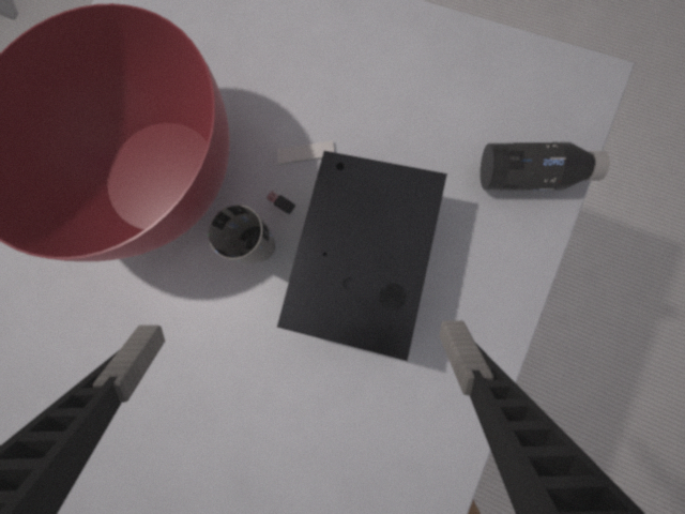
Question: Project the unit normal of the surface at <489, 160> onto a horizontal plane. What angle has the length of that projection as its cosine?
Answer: 2°.

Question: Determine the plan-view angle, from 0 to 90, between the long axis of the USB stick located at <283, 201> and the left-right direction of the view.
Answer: 34°.

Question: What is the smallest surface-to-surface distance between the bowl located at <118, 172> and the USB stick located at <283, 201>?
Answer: 2 in.

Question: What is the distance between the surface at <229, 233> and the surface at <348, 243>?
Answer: 5 in.

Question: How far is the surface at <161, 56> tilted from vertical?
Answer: 21°.

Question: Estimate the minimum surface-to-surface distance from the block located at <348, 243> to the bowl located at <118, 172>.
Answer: 4 in.

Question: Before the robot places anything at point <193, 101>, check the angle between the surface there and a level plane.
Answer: 55°.

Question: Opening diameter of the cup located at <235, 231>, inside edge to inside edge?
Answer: 2 in.

